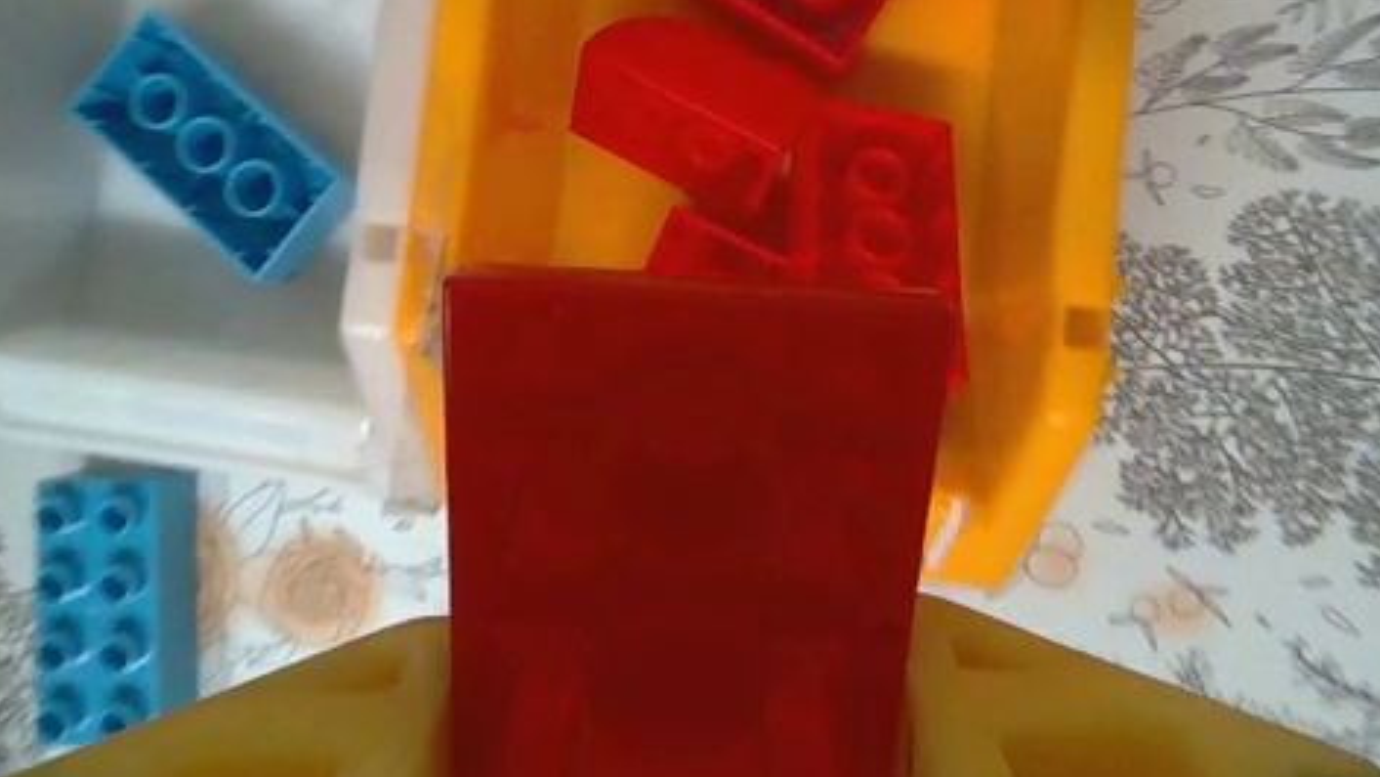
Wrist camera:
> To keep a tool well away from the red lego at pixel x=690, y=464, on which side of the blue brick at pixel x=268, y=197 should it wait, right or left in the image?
Left
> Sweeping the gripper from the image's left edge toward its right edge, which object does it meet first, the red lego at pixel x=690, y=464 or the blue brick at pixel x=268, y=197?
The blue brick
